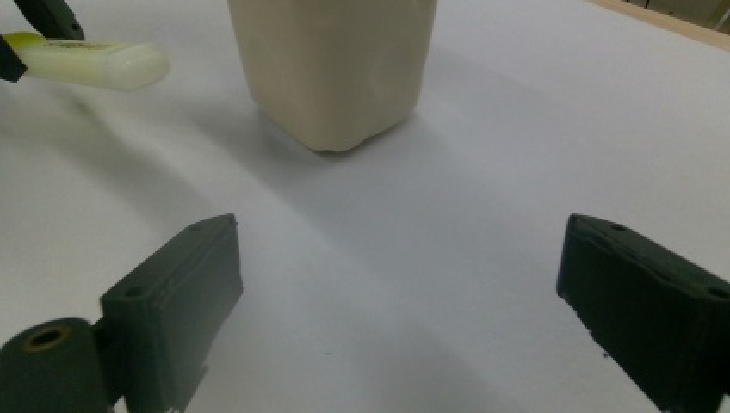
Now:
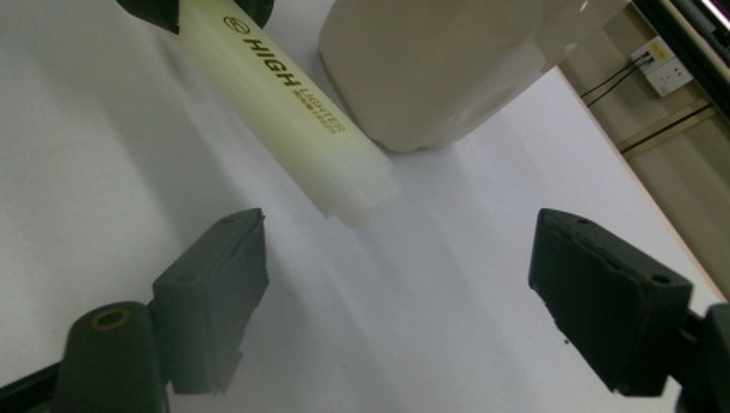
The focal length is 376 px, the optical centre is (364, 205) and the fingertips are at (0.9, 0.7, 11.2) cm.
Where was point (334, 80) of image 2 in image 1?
[278, 123]
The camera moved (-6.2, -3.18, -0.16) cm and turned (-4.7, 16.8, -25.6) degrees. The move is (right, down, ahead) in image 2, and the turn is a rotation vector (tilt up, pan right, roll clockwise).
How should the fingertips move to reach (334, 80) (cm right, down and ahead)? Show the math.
In image 1: (278, 123)
Lens distortion: small
With the camera's turn undone = (278, 123) rotated by (4.7, -16.8, 25.6) degrees = (210, 21)
Parallax in x = 210 − 334 = -124 px
Pixels from centre = 210 − 364 = -154 px
Depth = (focal length × move right − pixels from centre × move ahead) ÷ parallax = (376 × (-6.2) − (-154) × (-0.16)) ÷ (-124) = (-2331.2 − 24.64) ÷ (-124) = -2355.84 ÷ (-124) = 19.0 cm
Right of the camera = (x − centre x) × depth ÷ focal length = (334 − 364) × 19.0 ÷ 376 = -1.5 cm
Down from the camera = (y − centre y) × depth ÷ focal length = (80 − 205) × 19.0 ÷ 376 = -6.3 cm
Offset = (right, down, depth) − fingertips = (-1.5, -6.3, 19.0) − (0.9, 0.7, 11.2) = (-2.4, -7.0, 7.8) cm
Would the fingertips close on that exact spot? no
